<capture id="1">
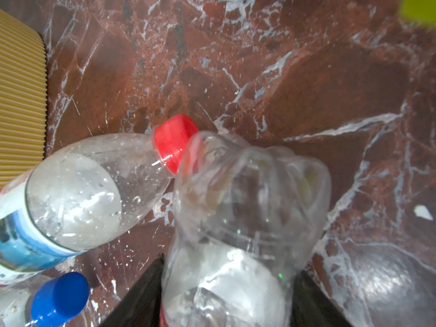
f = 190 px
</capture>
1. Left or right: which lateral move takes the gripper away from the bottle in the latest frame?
Right
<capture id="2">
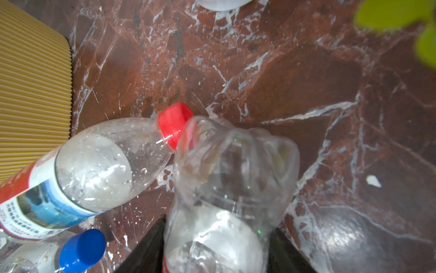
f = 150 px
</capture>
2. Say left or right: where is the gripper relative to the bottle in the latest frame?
Right
